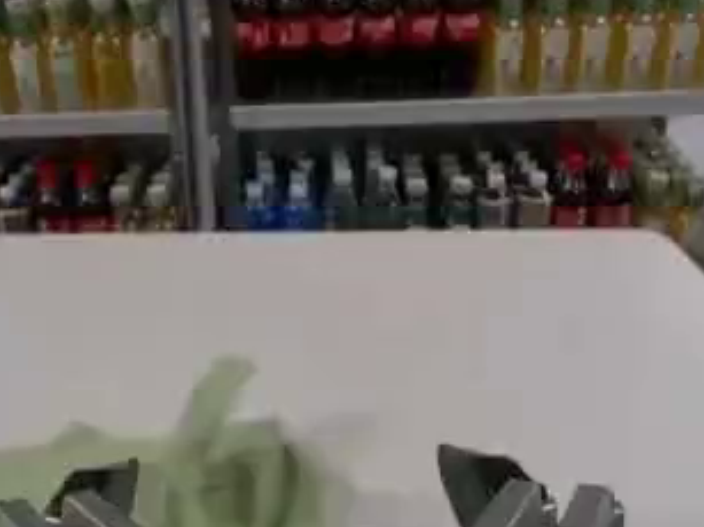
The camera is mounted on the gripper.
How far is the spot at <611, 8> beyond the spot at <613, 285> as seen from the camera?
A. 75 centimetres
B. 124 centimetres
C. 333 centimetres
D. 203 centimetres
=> A
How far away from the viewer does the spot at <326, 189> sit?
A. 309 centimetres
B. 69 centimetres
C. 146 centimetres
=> C
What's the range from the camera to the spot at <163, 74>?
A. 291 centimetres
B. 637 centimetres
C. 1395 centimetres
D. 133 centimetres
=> D
